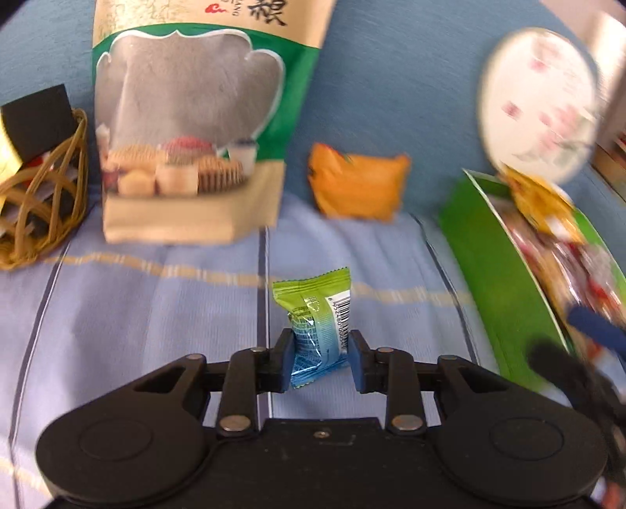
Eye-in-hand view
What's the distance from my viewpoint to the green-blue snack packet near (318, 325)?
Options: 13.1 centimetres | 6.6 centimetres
13.1 centimetres
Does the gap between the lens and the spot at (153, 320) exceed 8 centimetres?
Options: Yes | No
Yes
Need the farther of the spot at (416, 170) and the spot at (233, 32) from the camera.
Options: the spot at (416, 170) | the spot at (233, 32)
the spot at (416, 170)
